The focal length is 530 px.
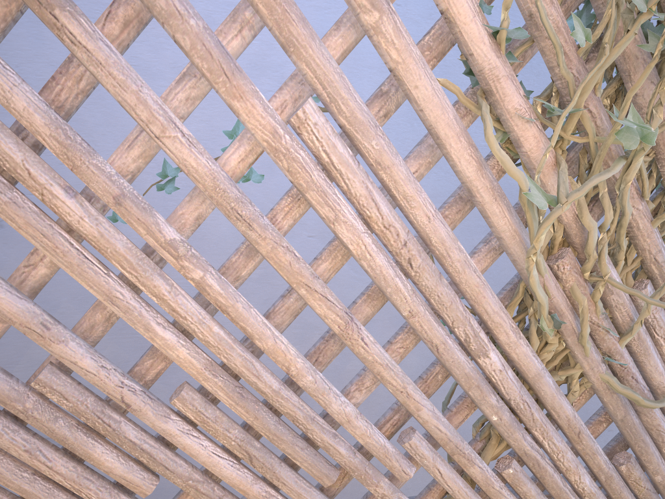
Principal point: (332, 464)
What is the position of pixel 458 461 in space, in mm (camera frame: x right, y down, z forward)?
(189, -4, 804)

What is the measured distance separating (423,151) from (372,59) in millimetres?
1481

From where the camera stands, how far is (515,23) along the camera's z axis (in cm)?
183

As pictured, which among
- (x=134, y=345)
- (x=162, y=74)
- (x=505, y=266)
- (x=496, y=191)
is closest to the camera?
(x=496, y=191)

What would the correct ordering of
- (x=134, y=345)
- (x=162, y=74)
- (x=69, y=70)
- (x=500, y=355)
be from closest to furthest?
1. (x=69, y=70)
2. (x=500, y=355)
3. (x=162, y=74)
4. (x=134, y=345)

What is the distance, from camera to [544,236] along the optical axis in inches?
25.5

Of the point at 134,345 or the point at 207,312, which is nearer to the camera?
the point at 207,312

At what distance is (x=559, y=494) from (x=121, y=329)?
1673mm

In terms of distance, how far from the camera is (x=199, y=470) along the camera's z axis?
0.70 m

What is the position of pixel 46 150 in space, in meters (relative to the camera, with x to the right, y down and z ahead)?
(-0.91, -1.00, 1.71)

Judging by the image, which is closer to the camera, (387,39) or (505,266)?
(387,39)

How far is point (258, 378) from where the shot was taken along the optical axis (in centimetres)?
65

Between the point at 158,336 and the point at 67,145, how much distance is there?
0.19m

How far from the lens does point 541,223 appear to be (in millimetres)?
642

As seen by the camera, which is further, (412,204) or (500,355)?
(500,355)

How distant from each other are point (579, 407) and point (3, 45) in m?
1.93

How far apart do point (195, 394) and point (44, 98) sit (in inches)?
12.8

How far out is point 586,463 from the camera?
906 millimetres

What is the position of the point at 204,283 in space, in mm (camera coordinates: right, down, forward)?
(-141, -199, 589)

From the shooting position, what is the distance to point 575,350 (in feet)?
2.59

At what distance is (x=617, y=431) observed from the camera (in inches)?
103

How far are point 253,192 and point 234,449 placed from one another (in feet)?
5.00

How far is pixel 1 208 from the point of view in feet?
1.66
